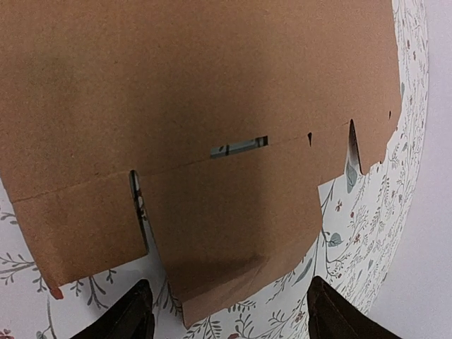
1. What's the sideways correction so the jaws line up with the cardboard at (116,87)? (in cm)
4 centimeters to the left
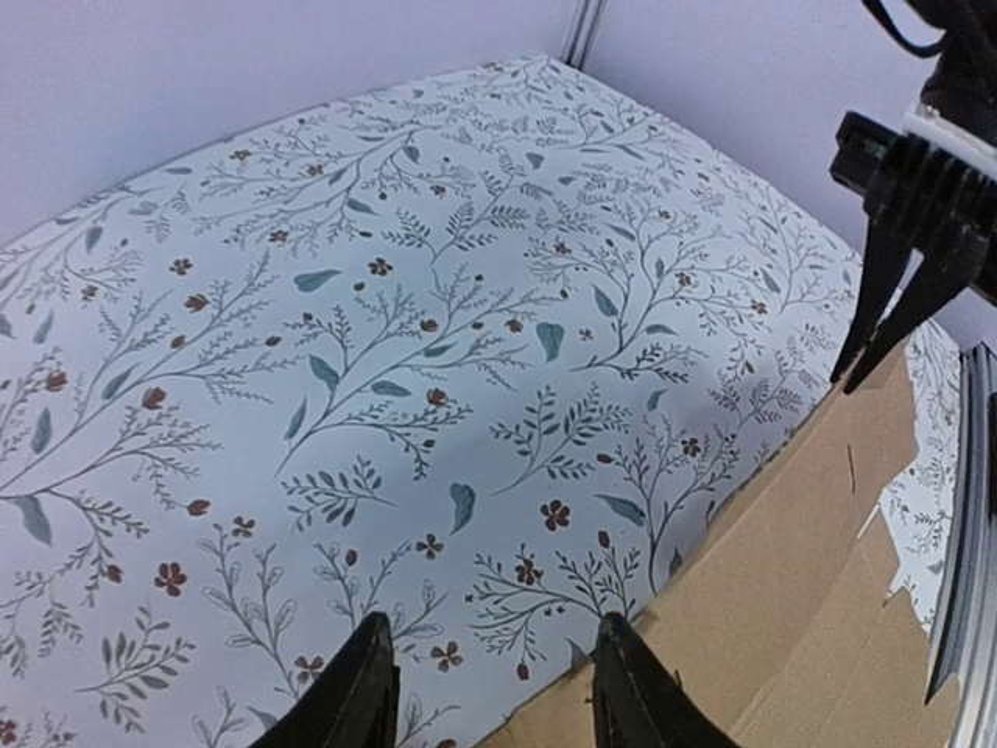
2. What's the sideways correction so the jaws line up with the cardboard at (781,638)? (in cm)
16 centimeters to the right
